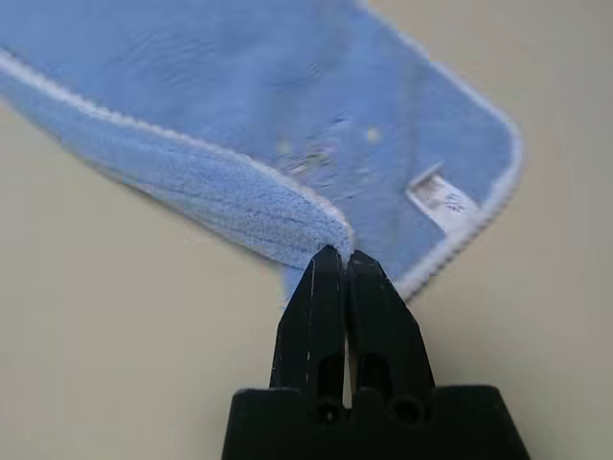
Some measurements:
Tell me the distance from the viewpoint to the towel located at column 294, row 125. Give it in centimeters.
17.9 centimeters

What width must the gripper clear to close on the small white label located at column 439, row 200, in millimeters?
32 millimeters

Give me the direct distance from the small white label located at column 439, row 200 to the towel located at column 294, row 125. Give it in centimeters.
7.9 centimeters

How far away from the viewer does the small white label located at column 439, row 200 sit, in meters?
0.181 meters

